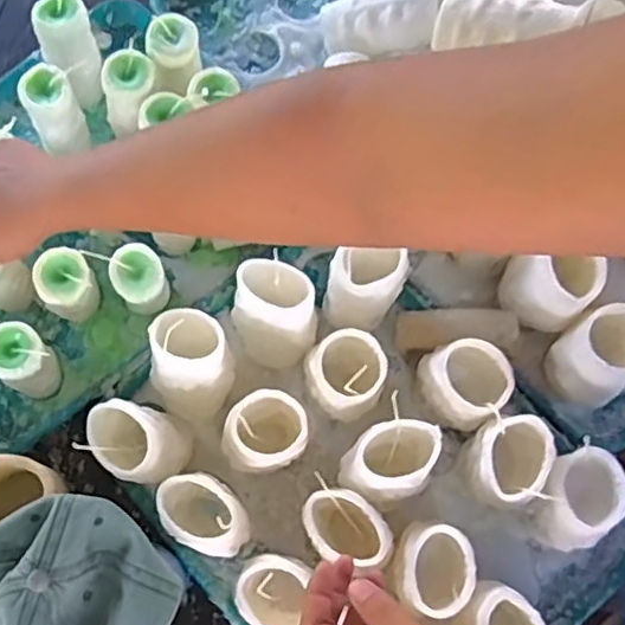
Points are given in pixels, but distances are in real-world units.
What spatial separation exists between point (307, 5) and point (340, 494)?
1.798 ft

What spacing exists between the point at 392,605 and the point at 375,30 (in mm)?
568

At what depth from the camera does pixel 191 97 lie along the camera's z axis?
670 mm

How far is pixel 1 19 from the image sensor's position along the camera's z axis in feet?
5.15

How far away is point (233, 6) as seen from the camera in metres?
0.82

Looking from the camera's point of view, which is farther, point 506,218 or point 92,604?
point 92,604

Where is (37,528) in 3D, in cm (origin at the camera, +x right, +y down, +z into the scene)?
(-21.8, 17.1, 52.5)

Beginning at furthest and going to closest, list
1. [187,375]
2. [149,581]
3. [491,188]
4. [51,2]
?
[51,2]
[187,375]
[149,581]
[491,188]

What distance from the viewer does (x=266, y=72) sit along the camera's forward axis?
2.630 ft

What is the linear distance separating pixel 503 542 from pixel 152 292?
1.296 feet

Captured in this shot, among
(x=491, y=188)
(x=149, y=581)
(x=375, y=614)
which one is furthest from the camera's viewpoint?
(x=149, y=581)

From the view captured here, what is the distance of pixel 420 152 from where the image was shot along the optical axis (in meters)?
0.34

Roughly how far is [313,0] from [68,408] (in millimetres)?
525

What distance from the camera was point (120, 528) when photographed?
0.54 meters

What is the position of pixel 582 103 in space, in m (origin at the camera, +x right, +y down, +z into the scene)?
(0.096, -0.074, 0.281)

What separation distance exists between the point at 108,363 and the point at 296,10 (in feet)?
1.46

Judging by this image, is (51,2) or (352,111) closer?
(352,111)

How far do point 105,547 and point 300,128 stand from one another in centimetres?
35.9

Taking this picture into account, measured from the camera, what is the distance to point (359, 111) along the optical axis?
355mm

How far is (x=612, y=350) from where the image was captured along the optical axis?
2.321ft

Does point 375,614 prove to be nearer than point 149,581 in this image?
Yes

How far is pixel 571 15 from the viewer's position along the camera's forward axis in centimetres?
71.8

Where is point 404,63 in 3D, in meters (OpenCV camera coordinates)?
(0.041, -0.115, 0.354)
